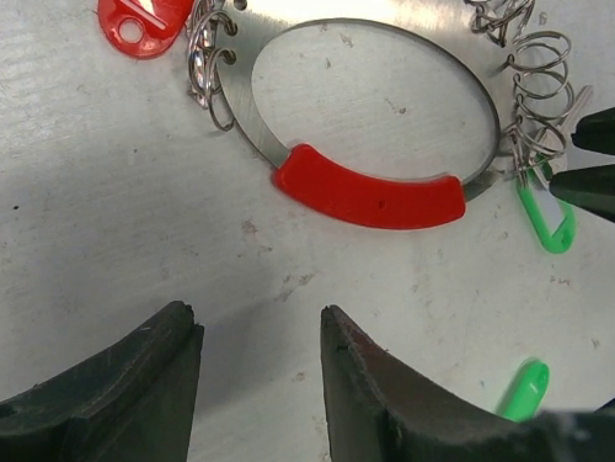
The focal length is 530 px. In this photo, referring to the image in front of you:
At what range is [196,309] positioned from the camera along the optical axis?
164 millimetres

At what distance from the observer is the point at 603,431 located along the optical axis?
3.3 cm

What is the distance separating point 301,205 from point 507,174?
97mm

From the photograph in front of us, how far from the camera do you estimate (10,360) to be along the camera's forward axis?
13.9 centimetres

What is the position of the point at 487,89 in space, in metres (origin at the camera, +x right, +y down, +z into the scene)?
(0.070, -0.055, 0.214)

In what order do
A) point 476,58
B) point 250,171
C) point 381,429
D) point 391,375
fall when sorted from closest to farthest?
1. point 381,429
2. point 391,375
3. point 250,171
4. point 476,58

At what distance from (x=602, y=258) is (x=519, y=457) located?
0.263 meters

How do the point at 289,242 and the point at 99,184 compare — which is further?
the point at 289,242

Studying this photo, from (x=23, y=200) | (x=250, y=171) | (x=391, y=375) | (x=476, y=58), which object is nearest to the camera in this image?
(x=391, y=375)

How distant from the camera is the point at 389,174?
7.68 inches

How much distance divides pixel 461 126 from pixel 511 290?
0.248 ft

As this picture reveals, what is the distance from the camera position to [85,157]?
143 millimetres

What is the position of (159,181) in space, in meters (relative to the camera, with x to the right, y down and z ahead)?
(-0.044, -0.014, 0.154)

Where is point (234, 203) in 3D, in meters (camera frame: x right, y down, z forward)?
(-0.023, -0.008, 0.167)

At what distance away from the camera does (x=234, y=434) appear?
6.90 inches

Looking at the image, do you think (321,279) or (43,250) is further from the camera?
(321,279)

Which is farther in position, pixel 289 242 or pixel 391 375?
pixel 289 242

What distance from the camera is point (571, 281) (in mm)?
255

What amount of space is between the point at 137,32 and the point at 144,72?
0.011m

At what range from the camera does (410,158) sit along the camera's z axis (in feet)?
0.654

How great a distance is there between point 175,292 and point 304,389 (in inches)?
2.40

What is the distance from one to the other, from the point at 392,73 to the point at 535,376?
15.2 centimetres

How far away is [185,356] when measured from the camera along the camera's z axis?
0.412 feet
